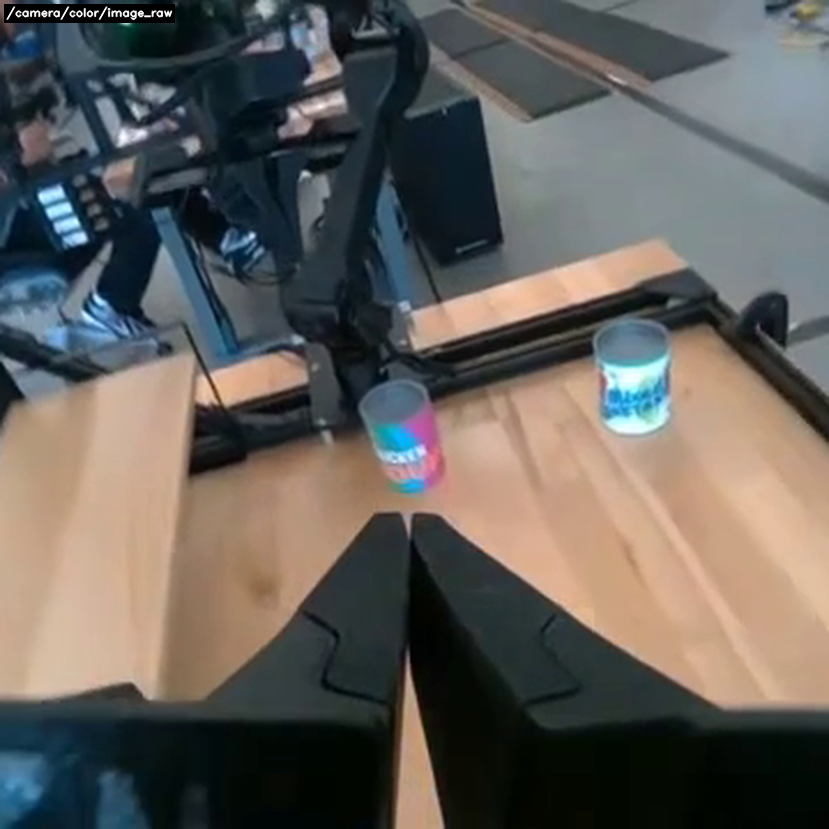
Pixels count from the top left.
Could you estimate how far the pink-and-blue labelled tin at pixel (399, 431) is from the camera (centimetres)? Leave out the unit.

67.5

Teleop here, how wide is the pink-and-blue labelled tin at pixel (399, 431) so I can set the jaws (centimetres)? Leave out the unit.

6.1

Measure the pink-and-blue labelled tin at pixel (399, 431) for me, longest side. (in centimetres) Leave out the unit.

10.6

